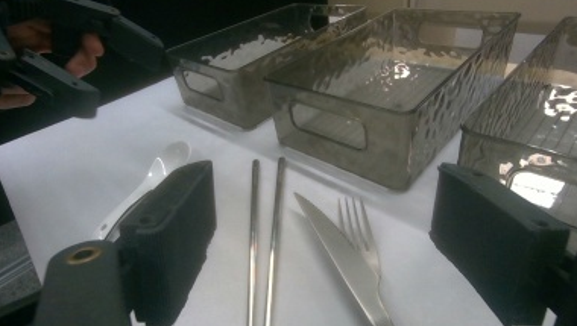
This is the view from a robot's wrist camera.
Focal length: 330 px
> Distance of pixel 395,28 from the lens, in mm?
460 mm.
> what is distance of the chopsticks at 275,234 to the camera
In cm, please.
25.8 cm.
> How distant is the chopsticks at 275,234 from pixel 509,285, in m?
0.200 m.
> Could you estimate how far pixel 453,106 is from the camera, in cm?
28.9 cm.
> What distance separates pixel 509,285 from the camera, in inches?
2.7 in.
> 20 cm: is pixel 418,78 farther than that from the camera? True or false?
True.
